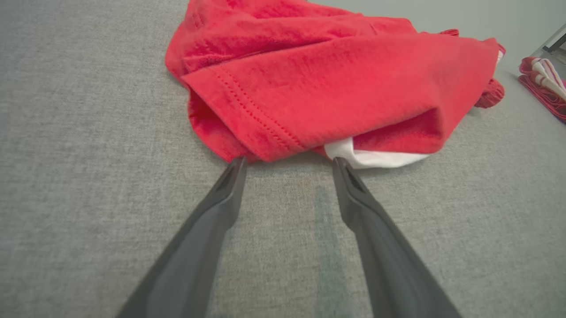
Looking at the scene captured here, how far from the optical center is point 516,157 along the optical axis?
18.4 centimetres

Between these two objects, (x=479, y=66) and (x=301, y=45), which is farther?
(x=479, y=66)

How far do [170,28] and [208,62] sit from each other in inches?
3.10

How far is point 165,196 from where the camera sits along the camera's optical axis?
93 millimetres

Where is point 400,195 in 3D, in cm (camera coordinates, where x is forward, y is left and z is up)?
(12.5, -6.7, -2.4)

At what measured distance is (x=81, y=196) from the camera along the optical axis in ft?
0.276

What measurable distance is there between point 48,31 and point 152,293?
18.2 cm

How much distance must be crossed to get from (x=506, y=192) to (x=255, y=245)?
0.606 feet

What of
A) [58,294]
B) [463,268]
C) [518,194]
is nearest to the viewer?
[58,294]

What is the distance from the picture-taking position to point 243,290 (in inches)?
3.27

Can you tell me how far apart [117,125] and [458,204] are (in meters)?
0.199

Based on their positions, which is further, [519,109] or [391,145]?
[519,109]

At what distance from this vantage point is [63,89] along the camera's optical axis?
0.107 meters

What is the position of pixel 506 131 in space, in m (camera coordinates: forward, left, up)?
(0.204, -0.218, 0.022)

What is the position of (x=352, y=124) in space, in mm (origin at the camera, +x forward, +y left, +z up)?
(110, -35, 15)

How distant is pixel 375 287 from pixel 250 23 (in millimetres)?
131

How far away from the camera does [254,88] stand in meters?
0.108

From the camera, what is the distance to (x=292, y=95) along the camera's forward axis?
4.43 inches

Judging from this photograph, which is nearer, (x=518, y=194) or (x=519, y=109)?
(x=518, y=194)

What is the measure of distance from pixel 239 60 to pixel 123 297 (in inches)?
4.34

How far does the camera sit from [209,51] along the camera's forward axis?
11.6 centimetres

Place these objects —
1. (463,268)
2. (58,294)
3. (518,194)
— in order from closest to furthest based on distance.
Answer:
(58,294), (463,268), (518,194)

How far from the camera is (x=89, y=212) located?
0.271ft
